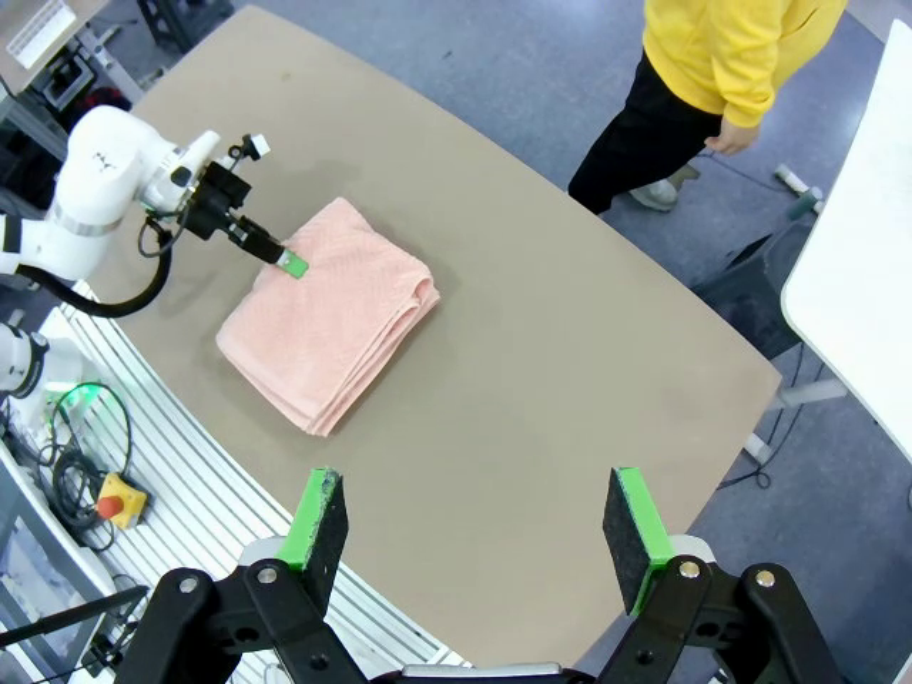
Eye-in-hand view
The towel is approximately 25.7 centimetres in width.
